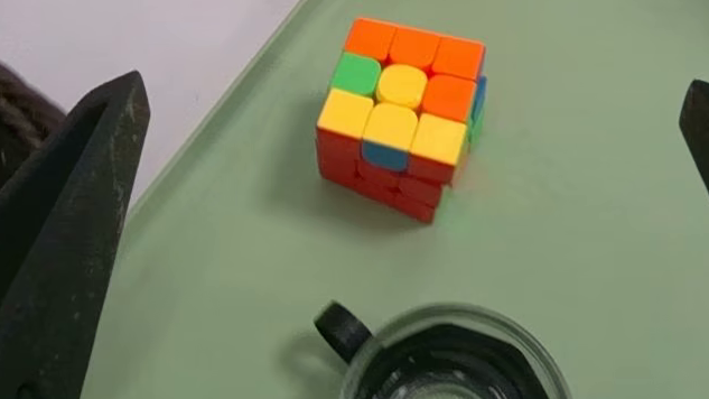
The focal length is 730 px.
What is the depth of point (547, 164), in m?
0.324
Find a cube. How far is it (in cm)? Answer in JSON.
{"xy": [400, 118], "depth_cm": 27.4}
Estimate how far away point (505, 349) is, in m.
0.242
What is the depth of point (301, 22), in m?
0.366
